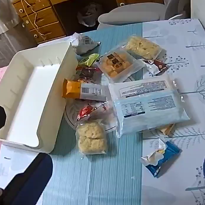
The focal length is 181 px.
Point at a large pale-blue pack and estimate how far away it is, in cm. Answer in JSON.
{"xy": [148, 111], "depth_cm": 36.8}
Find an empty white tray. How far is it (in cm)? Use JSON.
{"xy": [30, 93], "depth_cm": 53.4}
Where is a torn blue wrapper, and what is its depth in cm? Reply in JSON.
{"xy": [161, 157], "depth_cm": 33.4}
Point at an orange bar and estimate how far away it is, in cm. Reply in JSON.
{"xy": [83, 90], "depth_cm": 43.1}
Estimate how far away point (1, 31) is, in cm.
121.0
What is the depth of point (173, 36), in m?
0.543
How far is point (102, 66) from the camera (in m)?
0.475
